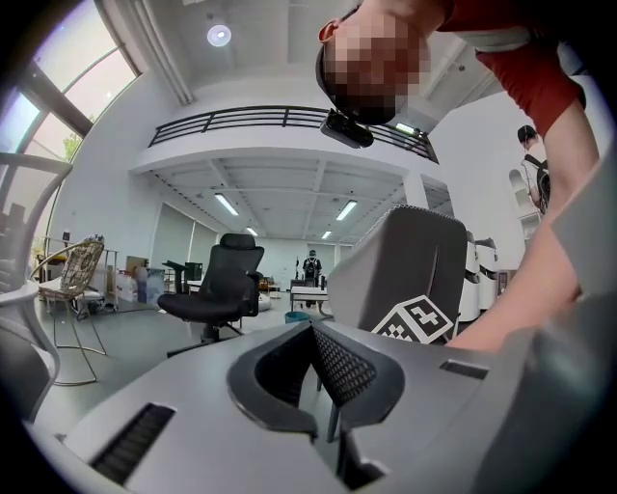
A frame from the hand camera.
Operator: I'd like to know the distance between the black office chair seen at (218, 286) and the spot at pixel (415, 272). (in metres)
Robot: ~1.28 metres
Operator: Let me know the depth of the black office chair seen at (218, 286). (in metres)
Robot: ~1.06 metres
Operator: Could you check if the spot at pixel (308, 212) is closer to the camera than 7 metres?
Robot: Yes
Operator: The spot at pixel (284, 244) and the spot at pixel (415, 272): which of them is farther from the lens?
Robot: The spot at pixel (284, 244)
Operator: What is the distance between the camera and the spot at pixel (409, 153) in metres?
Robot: ~2.02 metres
